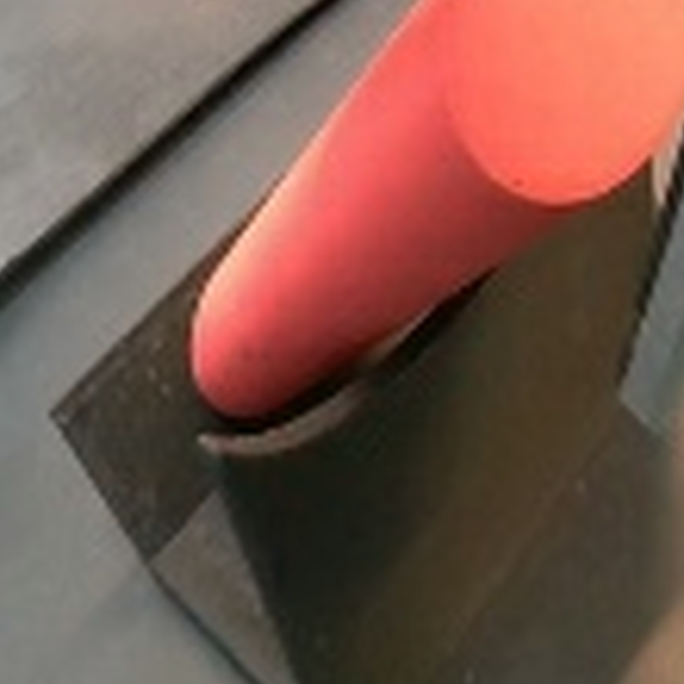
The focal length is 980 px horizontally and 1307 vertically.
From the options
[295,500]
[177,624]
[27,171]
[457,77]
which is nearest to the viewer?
[457,77]

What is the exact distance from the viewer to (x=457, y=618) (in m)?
0.214

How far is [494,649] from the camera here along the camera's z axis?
0.213 metres

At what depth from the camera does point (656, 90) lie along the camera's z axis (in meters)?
0.142

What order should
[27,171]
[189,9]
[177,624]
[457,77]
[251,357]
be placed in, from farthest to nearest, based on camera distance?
[189,9]
[27,171]
[177,624]
[251,357]
[457,77]

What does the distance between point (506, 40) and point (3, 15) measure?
1.018ft

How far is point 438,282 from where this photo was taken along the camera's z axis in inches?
6.36

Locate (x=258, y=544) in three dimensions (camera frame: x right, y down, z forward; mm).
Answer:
(-14, 26, 170)

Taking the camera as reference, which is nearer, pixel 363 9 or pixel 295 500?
pixel 295 500

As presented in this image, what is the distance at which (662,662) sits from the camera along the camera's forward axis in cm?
19.9

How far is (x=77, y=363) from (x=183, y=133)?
0.354ft

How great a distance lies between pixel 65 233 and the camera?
0.389m

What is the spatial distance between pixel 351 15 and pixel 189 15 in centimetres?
7.0

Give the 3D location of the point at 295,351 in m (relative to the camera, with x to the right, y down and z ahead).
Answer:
(-0.010, 0.001, 0.207)

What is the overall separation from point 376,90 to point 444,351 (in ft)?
0.166

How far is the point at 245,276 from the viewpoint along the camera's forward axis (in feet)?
0.712

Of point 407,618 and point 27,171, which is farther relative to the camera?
point 27,171

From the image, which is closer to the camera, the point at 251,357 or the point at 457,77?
the point at 457,77

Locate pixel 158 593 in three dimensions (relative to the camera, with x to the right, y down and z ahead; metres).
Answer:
(-0.048, 0.049, 0.256)

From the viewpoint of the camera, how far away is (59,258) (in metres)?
0.380

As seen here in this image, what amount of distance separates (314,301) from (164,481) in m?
0.088

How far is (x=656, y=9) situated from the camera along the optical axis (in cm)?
14.4
